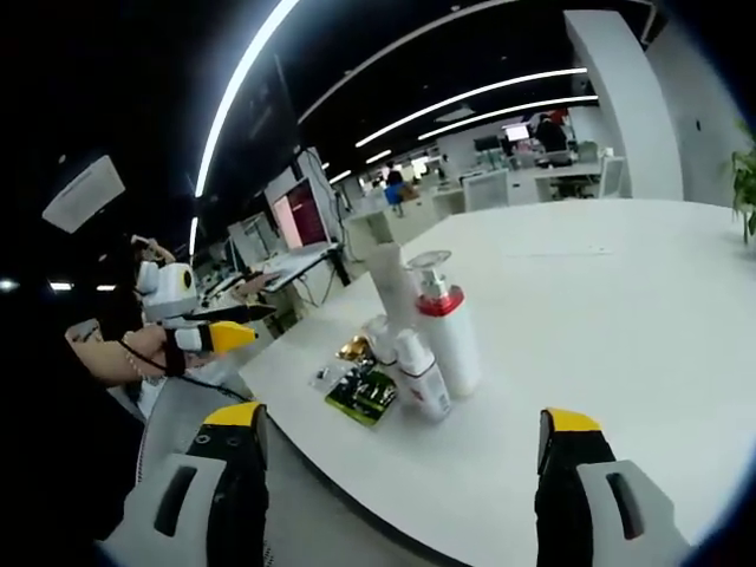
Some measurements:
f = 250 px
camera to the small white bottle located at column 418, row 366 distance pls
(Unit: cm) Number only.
21.4

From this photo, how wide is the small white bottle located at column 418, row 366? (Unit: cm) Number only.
3.0

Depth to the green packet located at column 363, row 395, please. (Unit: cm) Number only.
32.1

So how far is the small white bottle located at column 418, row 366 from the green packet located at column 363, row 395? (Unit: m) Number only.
0.145

